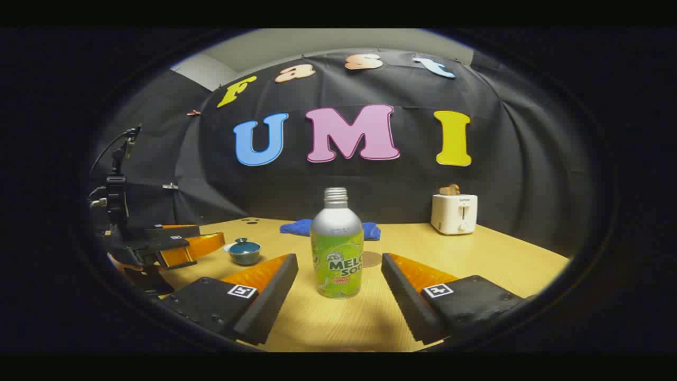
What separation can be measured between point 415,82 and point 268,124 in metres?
0.73

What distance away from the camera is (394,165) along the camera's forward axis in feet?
2.09

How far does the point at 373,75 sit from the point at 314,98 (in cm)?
31.2

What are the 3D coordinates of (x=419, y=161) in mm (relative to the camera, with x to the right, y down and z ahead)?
(322, -154, 610)

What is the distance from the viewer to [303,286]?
0.827 feet

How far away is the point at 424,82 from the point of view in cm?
54.4

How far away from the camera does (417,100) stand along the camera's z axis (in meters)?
0.57

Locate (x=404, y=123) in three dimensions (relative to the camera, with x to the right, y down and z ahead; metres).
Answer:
(0.264, -0.333, 0.592)

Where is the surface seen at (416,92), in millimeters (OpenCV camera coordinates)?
(344, -518, 561)

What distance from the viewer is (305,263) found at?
1.144ft

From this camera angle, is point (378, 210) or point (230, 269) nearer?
point (230, 269)

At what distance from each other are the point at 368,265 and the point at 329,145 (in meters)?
0.54

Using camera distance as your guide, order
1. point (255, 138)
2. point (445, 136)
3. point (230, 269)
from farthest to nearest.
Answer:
point (255, 138) → point (445, 136) → point (230, 269)

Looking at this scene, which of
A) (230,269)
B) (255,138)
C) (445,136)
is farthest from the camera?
(255,138)

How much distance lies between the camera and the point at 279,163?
0.72 metres

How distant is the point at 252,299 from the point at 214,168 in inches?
40.19

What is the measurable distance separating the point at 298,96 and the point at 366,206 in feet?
2.21

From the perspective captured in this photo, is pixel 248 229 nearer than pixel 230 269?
No

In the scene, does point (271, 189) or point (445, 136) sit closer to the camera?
point (445, 136)

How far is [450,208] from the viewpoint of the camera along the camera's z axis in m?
0.45

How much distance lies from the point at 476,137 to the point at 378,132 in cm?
45.3

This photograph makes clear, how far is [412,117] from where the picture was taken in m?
0.58

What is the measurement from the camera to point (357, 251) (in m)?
0.19
